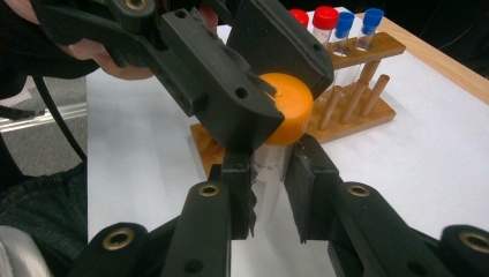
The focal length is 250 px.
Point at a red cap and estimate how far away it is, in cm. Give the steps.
Location: (324, 20)
Opposite edges: (314, 14), (336, 21)
Size in the image = sqrt((336 - 314)^2 + (21 - 14)^2) = 23 px
Actual size: about 1.9 cm
Depth = focal length * actual size / size in the image = 250 * 1.9 / 23 = 20.7 cm
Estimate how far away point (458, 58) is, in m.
1.27
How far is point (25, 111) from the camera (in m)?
1.13
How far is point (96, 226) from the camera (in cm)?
21.8
